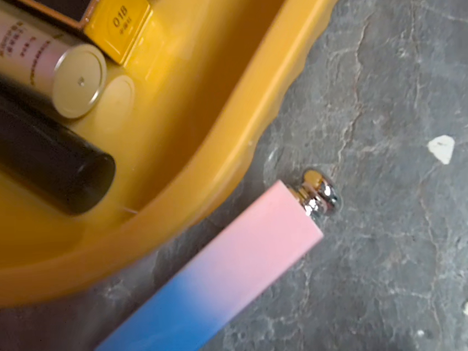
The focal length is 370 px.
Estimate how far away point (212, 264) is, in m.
0.103
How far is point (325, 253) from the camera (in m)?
0.121
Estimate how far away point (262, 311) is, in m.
0.120
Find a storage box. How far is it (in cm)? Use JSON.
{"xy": [294, 35], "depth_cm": 6.0}
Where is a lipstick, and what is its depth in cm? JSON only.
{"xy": [209, 290], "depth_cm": 10.3}
